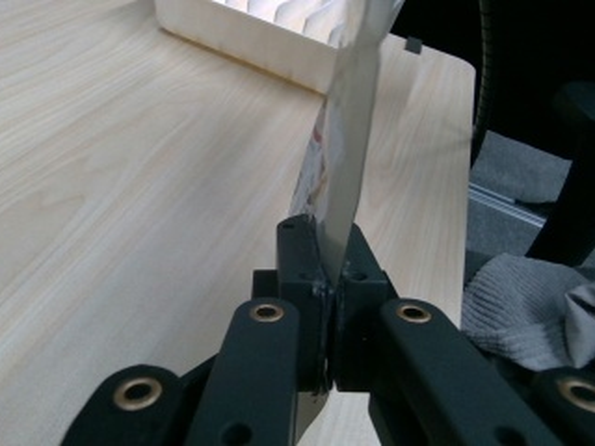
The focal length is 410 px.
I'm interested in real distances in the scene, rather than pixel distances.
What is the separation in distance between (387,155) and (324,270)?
27.6 centimetres

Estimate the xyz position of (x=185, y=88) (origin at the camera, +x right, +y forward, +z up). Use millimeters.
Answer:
(-98, 344, 117)

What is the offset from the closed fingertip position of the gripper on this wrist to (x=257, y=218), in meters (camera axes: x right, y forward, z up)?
(-0.031, 0.147, 0.011)

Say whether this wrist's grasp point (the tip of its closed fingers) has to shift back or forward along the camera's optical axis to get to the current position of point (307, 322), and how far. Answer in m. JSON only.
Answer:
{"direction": "back", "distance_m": 0.032}

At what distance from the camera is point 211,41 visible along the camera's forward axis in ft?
1.27

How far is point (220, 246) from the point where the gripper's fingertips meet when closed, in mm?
135

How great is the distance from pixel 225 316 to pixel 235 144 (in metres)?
0.15

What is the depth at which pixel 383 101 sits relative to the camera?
41.2cm

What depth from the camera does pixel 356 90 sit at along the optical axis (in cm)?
8.4

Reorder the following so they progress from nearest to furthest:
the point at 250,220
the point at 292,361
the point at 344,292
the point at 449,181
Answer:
the point at 292,361 < the point at 344,292 < the point at 250,220 < the point at 449,181

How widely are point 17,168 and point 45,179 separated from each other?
20 mm

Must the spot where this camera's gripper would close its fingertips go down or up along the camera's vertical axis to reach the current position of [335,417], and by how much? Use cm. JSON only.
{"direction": "down", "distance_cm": 8.3}

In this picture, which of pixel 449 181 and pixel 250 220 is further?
pixel 449 181

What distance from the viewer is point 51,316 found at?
0.19 meters

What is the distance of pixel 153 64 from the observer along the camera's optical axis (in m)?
0.36

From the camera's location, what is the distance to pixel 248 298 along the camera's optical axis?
219 mm

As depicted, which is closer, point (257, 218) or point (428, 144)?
point (257, 218)

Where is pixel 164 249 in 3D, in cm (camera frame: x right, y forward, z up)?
(-7.6, 22.7, -1.5)

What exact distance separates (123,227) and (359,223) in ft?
0.50

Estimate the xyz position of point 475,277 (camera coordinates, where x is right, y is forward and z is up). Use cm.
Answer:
(16.6, 38.6, -5.1)

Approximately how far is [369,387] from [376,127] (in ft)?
1.05

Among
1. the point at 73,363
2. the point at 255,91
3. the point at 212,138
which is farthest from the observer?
the point at 255,91

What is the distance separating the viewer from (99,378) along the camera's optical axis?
6.83 inches

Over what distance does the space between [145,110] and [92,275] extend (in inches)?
6.21

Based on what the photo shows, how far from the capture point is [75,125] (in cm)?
28.0

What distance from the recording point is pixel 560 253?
0.50 metres

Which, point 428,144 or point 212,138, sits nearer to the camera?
point 212,138
